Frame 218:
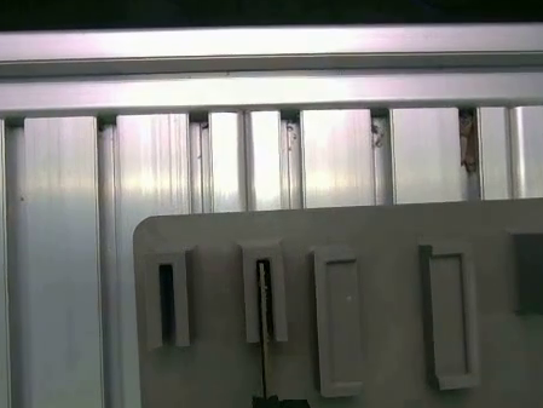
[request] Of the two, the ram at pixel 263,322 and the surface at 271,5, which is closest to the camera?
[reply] The ram at pixel 263,322.
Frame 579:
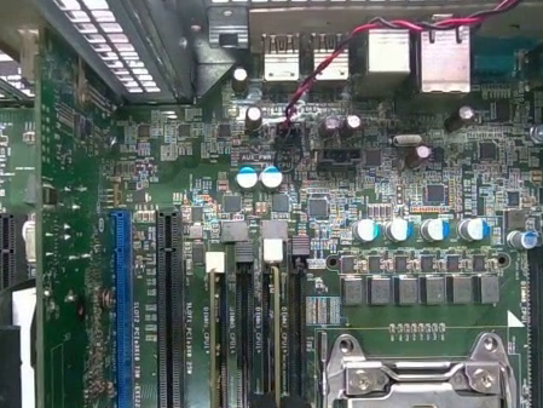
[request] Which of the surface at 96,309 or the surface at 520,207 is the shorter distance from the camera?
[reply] The surface at 96,309.
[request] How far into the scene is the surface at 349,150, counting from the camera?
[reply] 7.1 inches.
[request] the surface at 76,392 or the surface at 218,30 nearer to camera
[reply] The surface at 76,392.
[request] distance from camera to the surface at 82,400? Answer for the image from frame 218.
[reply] 7.7 inches.
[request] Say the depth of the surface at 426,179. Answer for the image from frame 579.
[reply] 7.5 inches.
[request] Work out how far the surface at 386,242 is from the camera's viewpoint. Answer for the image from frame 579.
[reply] 7.4 inches.
